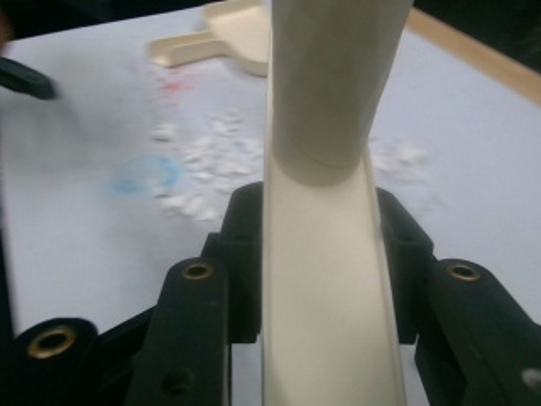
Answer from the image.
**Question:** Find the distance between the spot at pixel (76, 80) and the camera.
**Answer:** Around 39.4 cm.

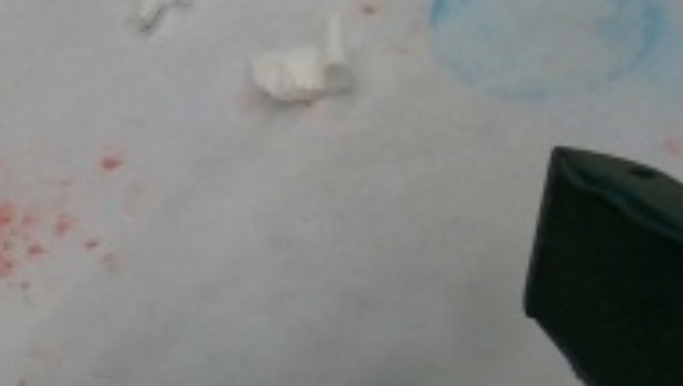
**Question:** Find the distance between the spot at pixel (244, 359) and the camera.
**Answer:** Around 13.8 cm.

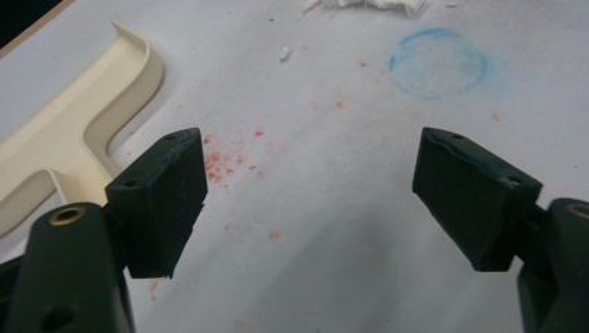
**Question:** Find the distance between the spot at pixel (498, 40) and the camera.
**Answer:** Around 14.7 cm.

